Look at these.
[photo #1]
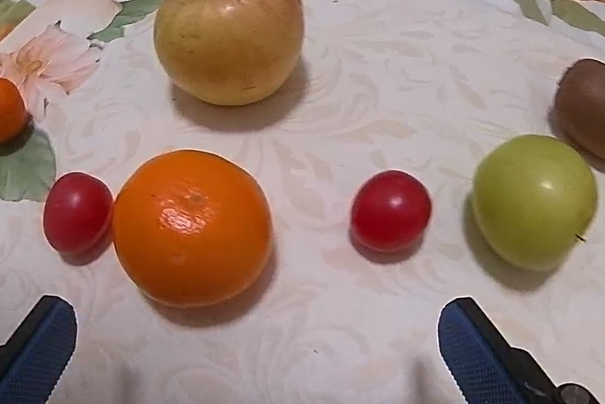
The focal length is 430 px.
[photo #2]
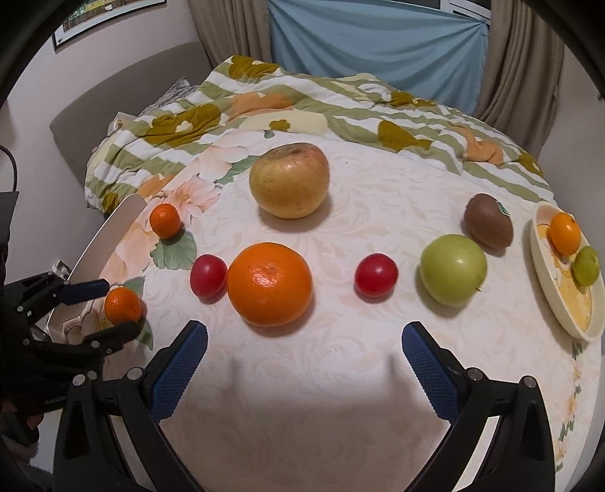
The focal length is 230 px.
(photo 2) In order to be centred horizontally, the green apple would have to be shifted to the left.
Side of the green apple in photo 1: right.
